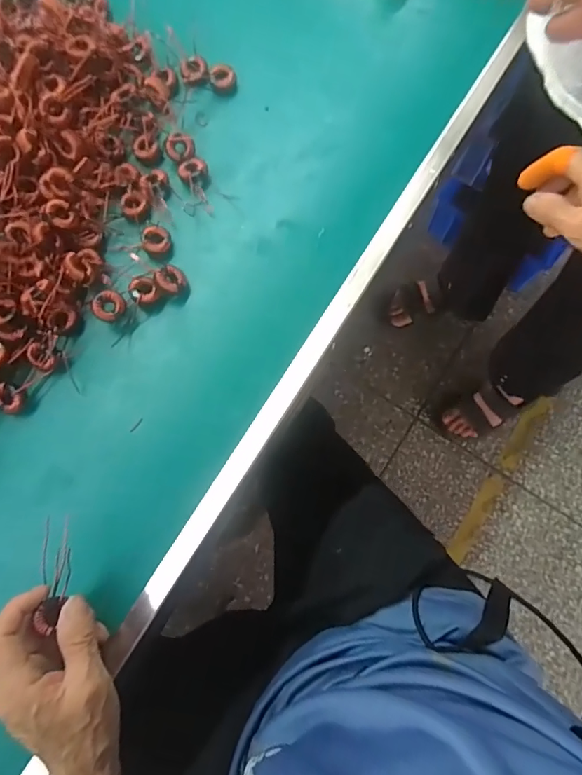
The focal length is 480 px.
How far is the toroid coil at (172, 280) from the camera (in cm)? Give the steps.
Endpoints: (163, 266), (178, 295)
Physical size: about 2.9 cm
Size in the image = sqrt((178 - 163)^2 + (295 - 266)^2) = 33 px
Depth = focal length * physical size / size in the image = 480 * 2.9 / 33 = 42.2 cm
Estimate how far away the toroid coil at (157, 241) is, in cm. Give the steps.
Endpoints: (156, 225), (156, 257)
Physical size: about 3.0 cm
Size in the image = 257 - 225 = 32 px
Depth = focal length * physical size / size in the image = 480 * 3.0 / 32 = 45.0 cm
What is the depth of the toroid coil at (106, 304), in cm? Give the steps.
Endpoints: (90, 306), (126, 306)
Physical size: about 3.1 cm
Size in the image = 126 - 90 = 36 px
Depth = focal length * physical size / size in the image = 480 * 3.1 / 36 = 41.3 cm
